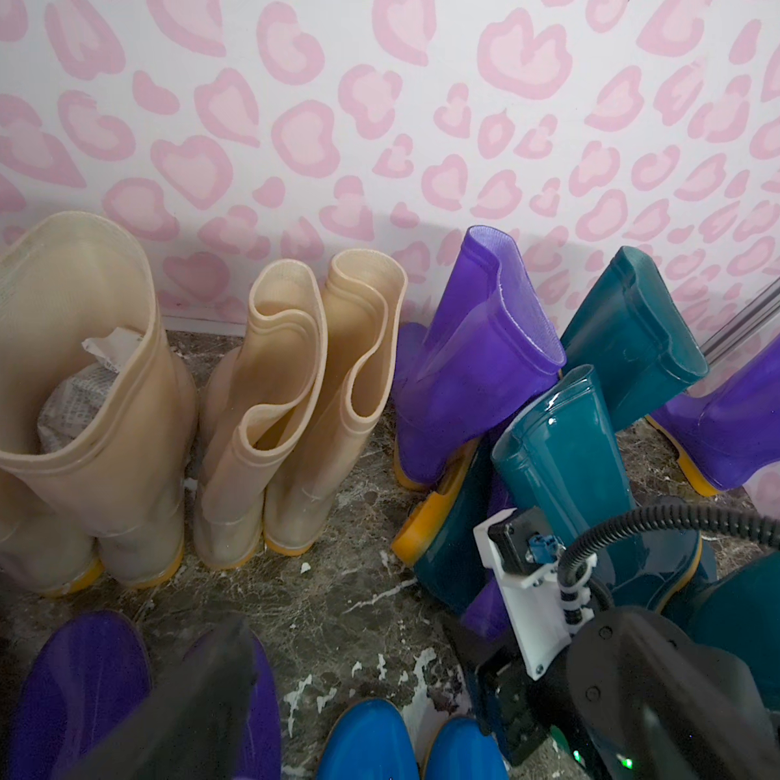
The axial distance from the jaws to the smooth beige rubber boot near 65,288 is 0.207 meters.
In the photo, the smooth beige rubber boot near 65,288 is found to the left of the gripper.
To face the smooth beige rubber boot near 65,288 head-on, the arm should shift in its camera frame up.
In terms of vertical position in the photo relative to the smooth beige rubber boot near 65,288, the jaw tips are further down.
